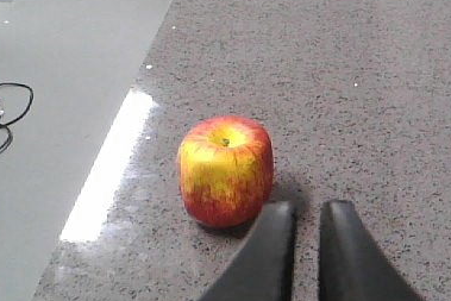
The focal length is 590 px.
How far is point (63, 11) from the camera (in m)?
2.440
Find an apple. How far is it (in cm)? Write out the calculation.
Location: (224, 154)
Edge pixels: (221, 115), (230, 225)
Apparent span = √((230 - 221)² + (225 - 115)²) = 110 px
Real span ≈ 7.8 cm
Distance from the camera = focal length × real span / apparent span = 590 × 7.8 / 110 = 41.8 cm
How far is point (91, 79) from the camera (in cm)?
205.5
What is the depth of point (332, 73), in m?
0.599
